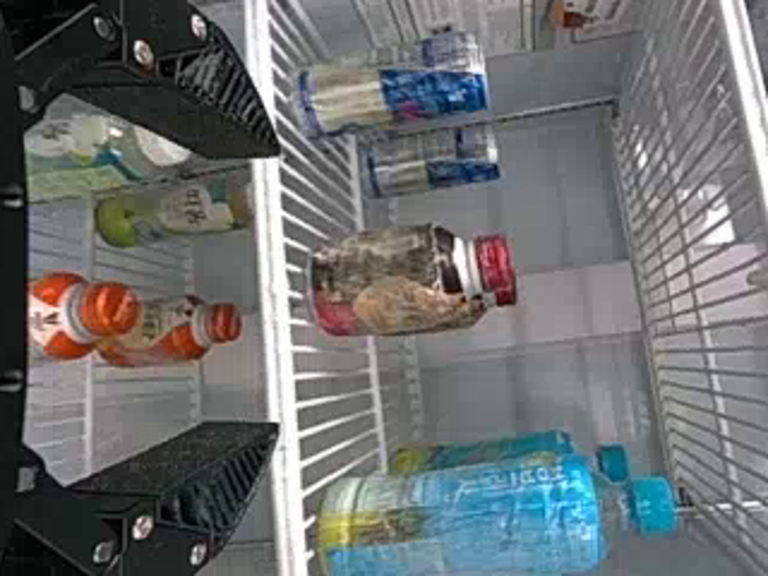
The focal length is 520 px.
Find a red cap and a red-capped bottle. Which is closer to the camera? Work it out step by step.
Red cap: pixel (493, 246), depth: about 33.2 cm
Red-capped bottle: pixel (181, 325), depth: about 50.0 cm
Compare the depths: 33.2 < 50.0
Answer: red cap
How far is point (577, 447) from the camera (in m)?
0.608
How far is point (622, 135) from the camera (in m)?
0.610
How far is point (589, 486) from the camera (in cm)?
29.5
